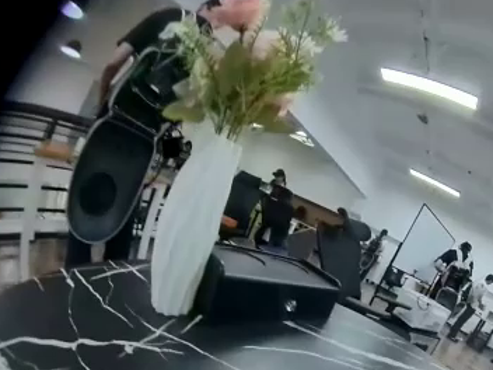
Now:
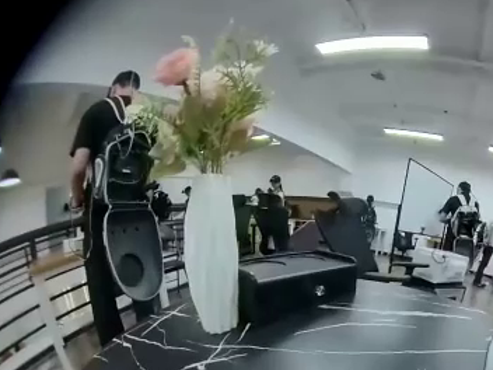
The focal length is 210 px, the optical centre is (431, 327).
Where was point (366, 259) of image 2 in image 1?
[351, 285]
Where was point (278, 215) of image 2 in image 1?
[283, 210]
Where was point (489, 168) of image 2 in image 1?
[492, 235]
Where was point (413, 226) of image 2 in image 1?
[407, 266]
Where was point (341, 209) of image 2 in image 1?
[345, 228]
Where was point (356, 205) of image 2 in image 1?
[360, 229]
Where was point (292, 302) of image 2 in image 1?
[255, 308]
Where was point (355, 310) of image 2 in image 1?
[321, 338]
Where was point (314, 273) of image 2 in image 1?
[290, 285]
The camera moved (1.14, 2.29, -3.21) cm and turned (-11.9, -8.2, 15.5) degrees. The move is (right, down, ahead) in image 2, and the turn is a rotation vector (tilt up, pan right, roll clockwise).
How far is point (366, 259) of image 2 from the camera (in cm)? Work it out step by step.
Match in image 1: (351, 285)
Lens distortion: small
Without the rotation = (351, 285) rotated by (11.9, 8.2, -15.5) degrees = (366, 260)
Shift in y = 260 - 259 = 1 px, too small to triangulate
Estimated depth ≈ 136.0 cm
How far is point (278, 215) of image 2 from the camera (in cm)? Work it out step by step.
Match in image 1: (283, 210)
Lens distortion: too large to triangulate
Estimated depth ≈ 197.4 cm
